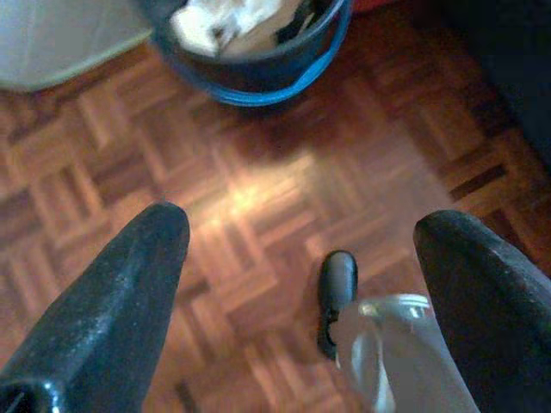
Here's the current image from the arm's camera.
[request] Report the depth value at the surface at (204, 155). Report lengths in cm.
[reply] That's 69.3 cm.
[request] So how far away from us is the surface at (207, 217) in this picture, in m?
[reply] 0.675 m.
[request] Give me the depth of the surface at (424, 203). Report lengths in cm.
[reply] 66.5 cm from the camera.
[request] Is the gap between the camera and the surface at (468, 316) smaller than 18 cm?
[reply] Yes.
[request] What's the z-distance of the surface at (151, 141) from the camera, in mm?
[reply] I'd estimate 699 mm.
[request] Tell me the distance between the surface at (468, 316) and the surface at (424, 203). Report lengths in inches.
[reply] Around 25.1 in.
